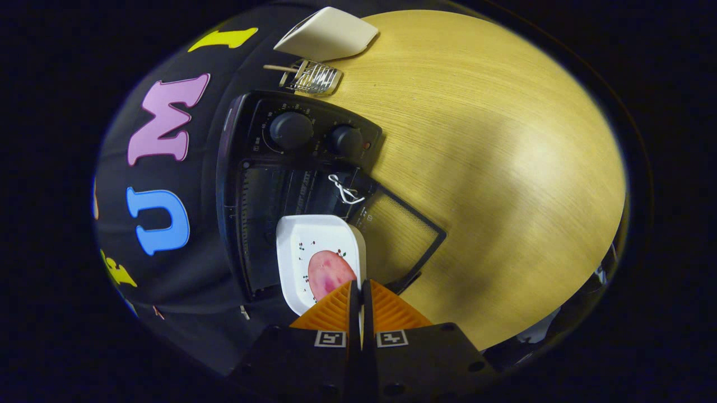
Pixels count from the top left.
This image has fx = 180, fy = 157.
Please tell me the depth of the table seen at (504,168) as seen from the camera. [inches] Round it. ~6 inches
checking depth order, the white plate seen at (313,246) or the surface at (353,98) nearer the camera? the white plate seen at (313,246)
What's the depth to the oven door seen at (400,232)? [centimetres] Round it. ~26 centimetres
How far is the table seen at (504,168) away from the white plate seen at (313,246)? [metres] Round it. ~0.25 metres
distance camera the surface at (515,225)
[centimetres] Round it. ~16 centimetres
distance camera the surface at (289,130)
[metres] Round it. ~0.13 metres
